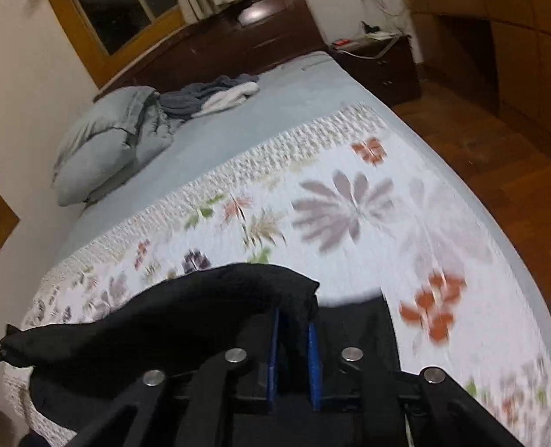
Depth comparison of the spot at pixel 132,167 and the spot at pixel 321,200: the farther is the spot at pixel 132,167.
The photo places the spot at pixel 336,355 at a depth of 8 centimeters.
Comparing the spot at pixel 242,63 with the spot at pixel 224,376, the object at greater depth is the spot at pixel 242,63.
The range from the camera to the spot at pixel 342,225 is 34 centimeters.
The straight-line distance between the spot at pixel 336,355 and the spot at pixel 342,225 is 27 centimeters.
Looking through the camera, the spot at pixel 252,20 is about 146 centimeters away.
